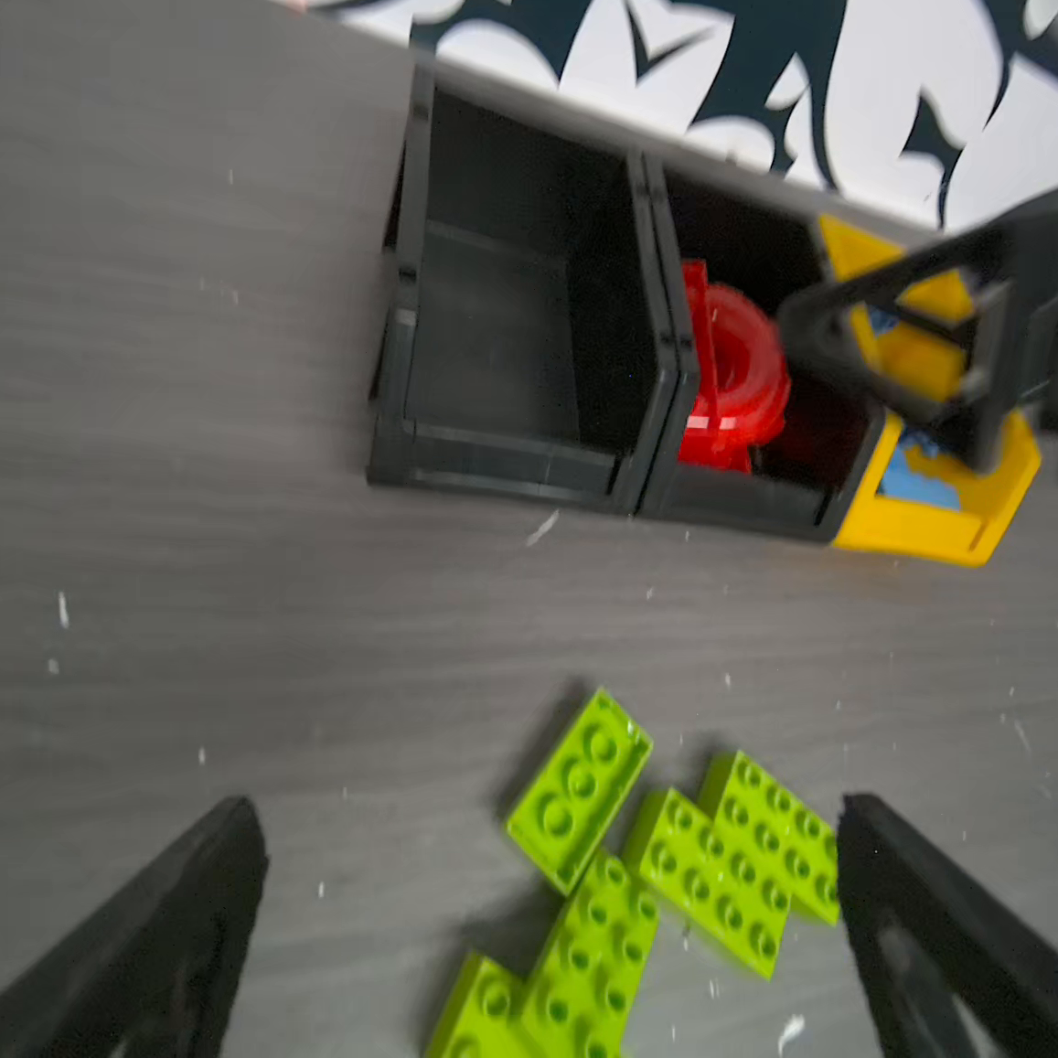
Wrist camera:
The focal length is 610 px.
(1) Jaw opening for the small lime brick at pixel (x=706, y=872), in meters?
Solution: 0.037 m
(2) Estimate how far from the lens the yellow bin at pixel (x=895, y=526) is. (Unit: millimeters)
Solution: 338 mm
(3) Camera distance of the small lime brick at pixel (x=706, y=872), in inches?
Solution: 9.4 in
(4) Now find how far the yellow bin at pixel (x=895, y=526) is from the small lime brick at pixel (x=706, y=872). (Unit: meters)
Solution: 0.203 m
